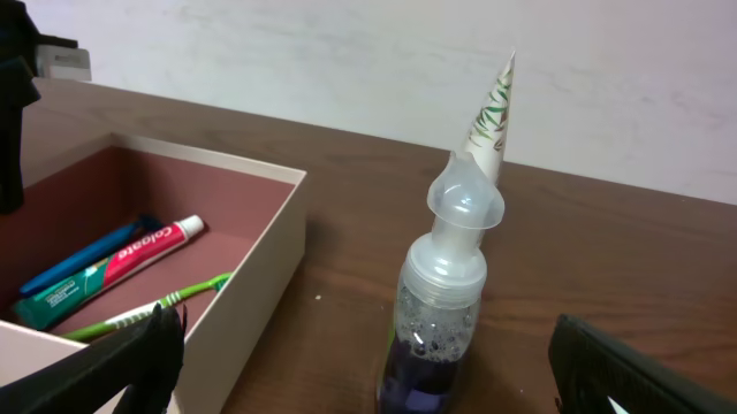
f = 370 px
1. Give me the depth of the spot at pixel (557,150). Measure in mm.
567mm.
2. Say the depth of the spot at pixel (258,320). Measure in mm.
270mm.
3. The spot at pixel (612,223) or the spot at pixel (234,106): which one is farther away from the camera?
The spot at pixel (234,106).
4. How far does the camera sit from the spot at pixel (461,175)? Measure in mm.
167mm.
